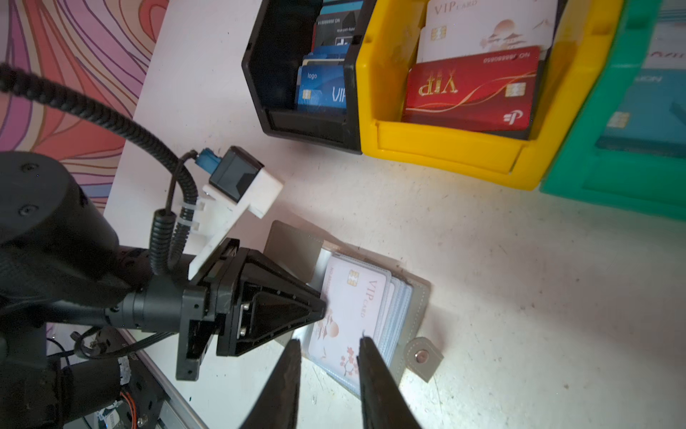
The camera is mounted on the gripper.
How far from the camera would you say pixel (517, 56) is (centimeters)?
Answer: ~16.8 centimeters
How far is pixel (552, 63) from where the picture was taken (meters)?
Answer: ~0.151 meters
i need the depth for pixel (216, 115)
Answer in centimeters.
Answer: ~35.8 centimeters
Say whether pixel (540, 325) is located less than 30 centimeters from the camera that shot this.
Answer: yep
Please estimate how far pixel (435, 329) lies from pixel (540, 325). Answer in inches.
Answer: ~2.6 inches
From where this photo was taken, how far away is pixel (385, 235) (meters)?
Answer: ~0.212 meters
